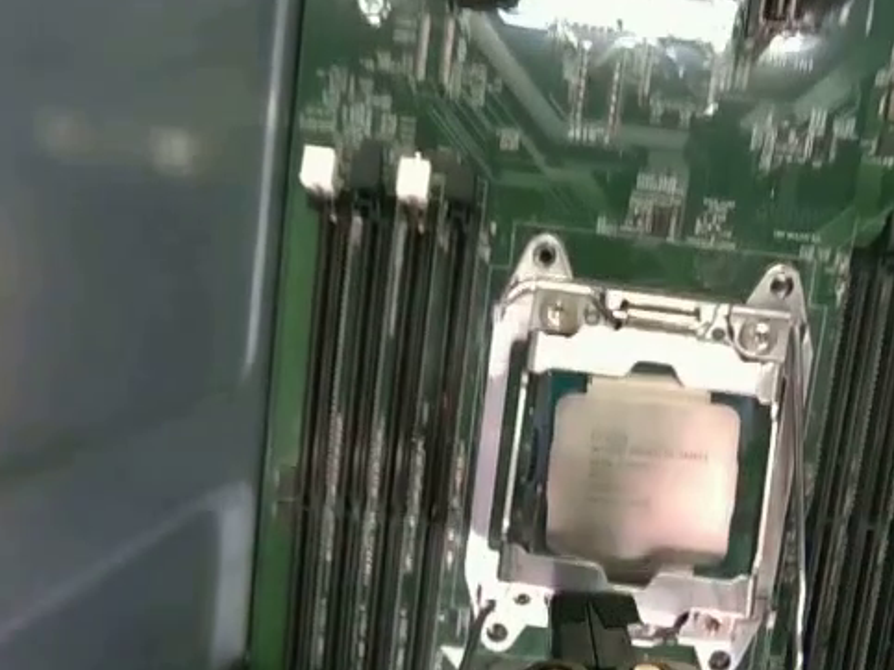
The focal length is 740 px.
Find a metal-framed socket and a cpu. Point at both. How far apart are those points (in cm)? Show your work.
Metal-framed socket: at (511, 445), depth ~ 17.9 cm
Cpu: at (641, 478), depth ~ 17.4 cm
Gap across the image ~ 3.2 cm
Depth gap = 17.9 - 17.4 = 0.5 cm
Total distance = sqrt(gap across the image**2 + depth gap**2) = sqrt(3.2**2 + 0.5**2) = 3.2 cm
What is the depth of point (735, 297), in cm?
17.6
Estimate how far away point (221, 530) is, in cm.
17.5
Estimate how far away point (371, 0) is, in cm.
17.0
